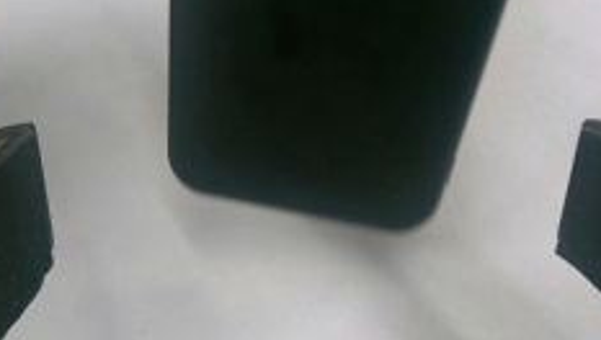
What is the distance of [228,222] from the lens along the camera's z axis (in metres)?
0.203

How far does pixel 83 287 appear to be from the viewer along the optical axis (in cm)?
20.5

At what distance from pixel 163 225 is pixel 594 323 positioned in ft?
0.470

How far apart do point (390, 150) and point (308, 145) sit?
2.2cm

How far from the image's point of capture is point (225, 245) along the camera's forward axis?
0.199 metres

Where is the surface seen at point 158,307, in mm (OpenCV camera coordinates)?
(-50, 48, 193)

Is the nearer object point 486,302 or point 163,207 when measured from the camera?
point 486,302

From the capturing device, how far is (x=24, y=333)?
0.201m

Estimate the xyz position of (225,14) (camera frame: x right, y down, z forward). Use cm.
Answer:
(-1.7, -3.6, 12.8)

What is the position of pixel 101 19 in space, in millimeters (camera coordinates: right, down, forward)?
(-107, -81, 293)

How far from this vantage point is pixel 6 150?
0.078m

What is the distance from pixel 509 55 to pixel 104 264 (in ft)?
0.556

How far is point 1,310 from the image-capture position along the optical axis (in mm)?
75

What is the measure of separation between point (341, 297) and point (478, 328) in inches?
1.60

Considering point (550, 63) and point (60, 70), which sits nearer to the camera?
point (550, 63)

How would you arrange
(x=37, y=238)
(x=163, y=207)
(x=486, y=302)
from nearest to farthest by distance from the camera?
1. (x=37, y=238)
2. (x=486, y=302)
3. (x=163, y=207)

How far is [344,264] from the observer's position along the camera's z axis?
183 millimetres

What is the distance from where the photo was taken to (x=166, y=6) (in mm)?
282

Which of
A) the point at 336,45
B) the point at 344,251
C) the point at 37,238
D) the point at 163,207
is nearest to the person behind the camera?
the point at 37,238

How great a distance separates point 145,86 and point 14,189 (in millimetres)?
182

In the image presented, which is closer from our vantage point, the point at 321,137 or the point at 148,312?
the point at 321,137

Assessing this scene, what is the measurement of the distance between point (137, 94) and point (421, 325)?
0.161 m

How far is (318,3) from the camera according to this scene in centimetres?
12.5
